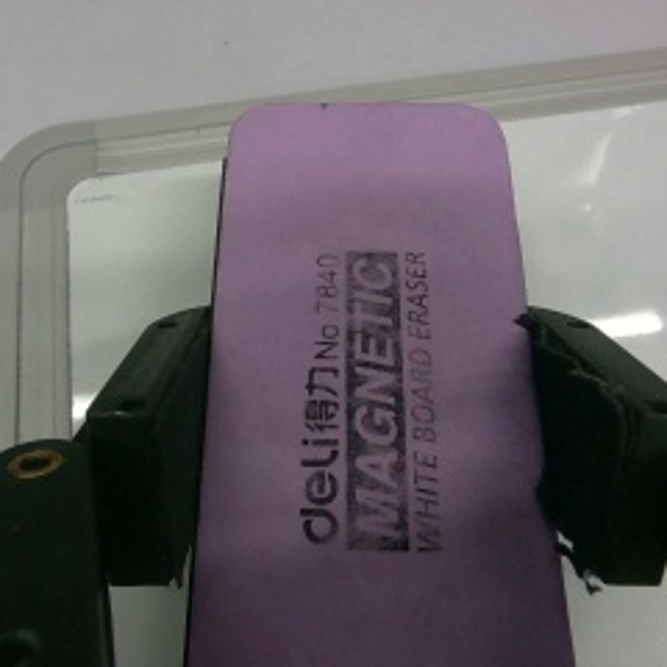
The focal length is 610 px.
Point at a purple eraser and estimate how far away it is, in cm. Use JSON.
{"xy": [376, 560], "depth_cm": 7.6}
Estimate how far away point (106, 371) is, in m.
0.129
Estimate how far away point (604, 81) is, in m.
0.162
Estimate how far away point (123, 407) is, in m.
0.068
